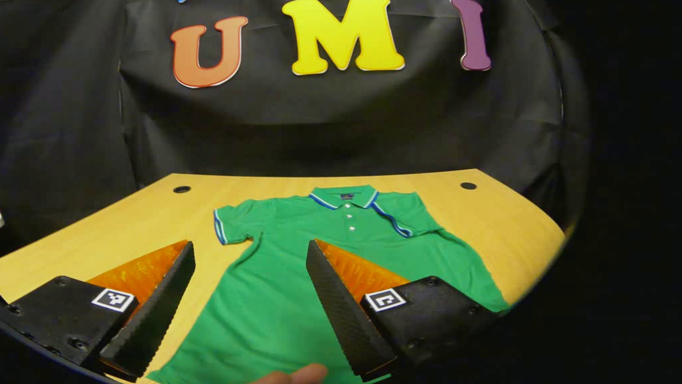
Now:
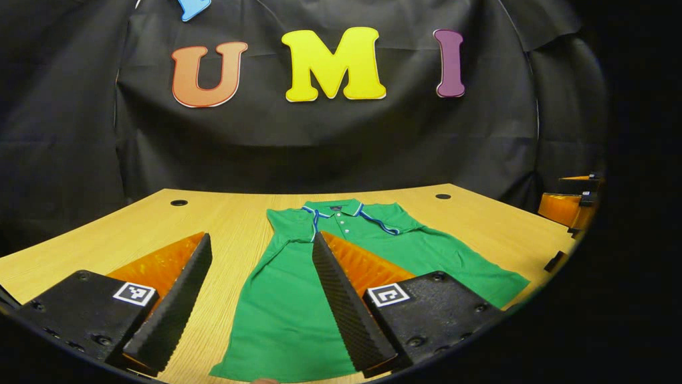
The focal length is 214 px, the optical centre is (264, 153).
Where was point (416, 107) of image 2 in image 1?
[438, 80]
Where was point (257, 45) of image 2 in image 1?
[257, 18]
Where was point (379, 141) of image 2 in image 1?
[399, 118]
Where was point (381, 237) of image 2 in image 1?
[389, 239]
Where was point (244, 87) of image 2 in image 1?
[247, 63]
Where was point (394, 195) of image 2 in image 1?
[415, 181]
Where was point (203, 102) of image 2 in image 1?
[206, 81]
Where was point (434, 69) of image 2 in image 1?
[456, 38]
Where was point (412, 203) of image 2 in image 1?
[433, 193]
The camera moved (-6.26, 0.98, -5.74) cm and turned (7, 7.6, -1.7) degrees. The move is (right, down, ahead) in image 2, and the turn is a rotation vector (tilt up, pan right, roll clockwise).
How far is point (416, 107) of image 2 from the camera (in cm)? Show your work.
In image 1: (438, 80)
Lens distortion: too large to triangulate
Estimated depth ≈ 56.5 cm
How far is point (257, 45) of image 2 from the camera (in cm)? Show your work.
In image 1: (257, 18)
Lens distortion: too large to triangulate
Estimated depth ≈ 67.3 cm
